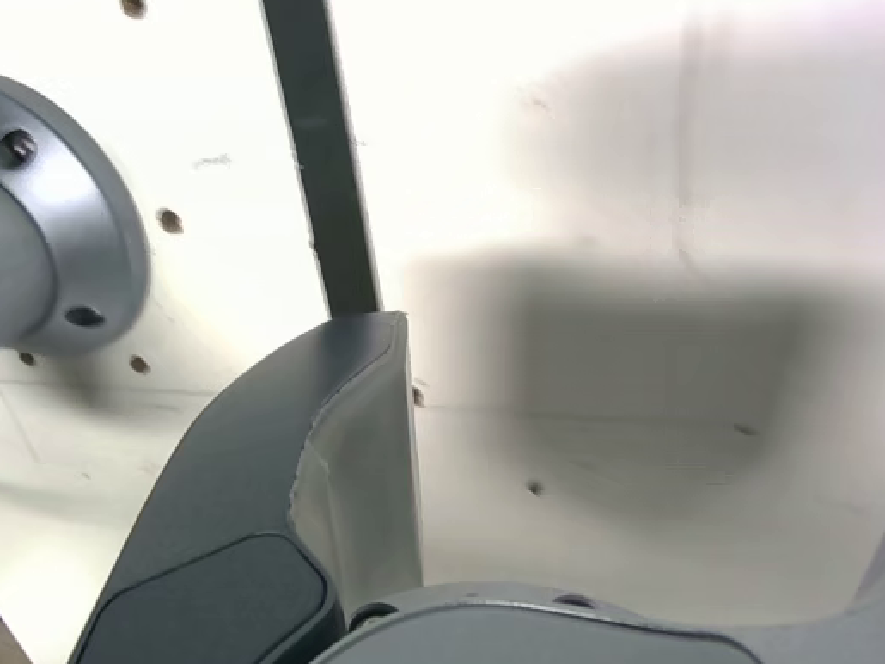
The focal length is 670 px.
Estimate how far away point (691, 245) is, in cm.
18.8
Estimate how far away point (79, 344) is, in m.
0.257
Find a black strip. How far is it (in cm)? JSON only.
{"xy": [318, 114], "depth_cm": 19.7}
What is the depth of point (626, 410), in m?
0.223
